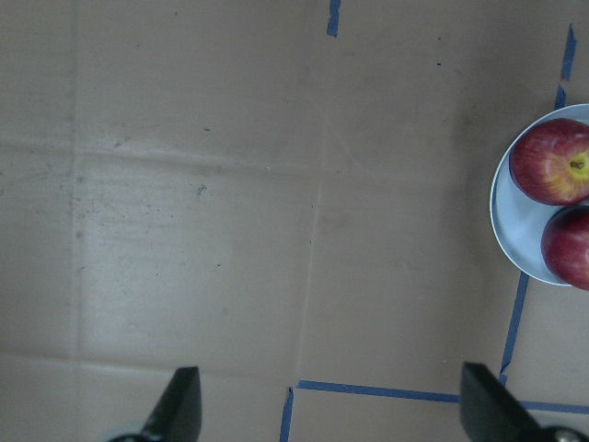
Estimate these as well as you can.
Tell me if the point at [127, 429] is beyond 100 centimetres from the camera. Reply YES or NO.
NO.
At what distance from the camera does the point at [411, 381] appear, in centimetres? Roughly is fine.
Roughly 48 centimetres.
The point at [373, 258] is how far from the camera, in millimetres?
The point at [373, 258] sits about 456 millimetres away.
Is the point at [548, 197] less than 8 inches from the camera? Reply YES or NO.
NO.
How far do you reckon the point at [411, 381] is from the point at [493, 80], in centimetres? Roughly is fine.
It comes to 33 centimetres.
